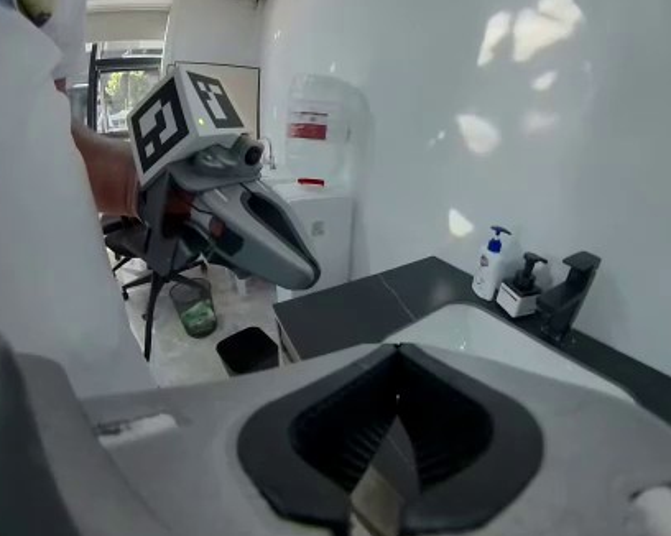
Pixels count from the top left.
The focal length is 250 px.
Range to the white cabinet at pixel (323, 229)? Roughly 1025 millimeters.
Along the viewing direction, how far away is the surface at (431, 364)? Roughly 86 millimeters.
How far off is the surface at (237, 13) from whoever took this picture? The camera is 2158 millimeters from the surface at (237, 13).
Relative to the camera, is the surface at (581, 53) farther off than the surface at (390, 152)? Nope
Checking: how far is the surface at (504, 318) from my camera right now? Roughly 459 millimeters.
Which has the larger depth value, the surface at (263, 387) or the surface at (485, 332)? The surface at (485, 332), I'd say.
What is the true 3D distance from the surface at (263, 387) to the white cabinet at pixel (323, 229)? Looks like 966 millimeters.
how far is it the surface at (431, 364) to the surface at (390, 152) Somewhere around 826 millimeters.
